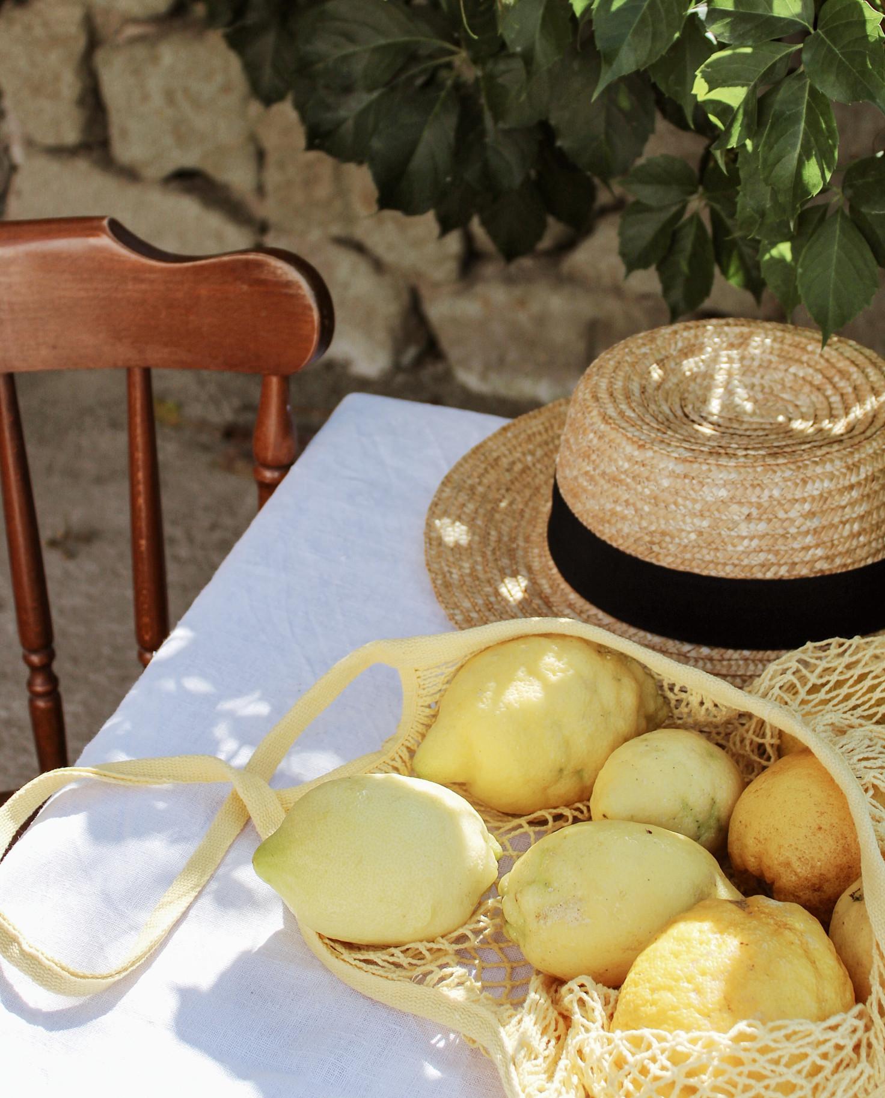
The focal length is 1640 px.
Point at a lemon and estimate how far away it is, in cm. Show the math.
Location: (538, 721)
Edge pixels: (415, 766), (652, 680)
Apparent size = sqrt((652 - 415)^2 + (766 - 680)^2) = 252 px
True size ≈ 11.5 cm
Depth = focal length * true size / apparent size = 1640 * 11.5 / 252 = 74.8 cm
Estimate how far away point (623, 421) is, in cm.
88.8
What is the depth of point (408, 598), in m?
0.93
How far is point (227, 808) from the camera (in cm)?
77.9
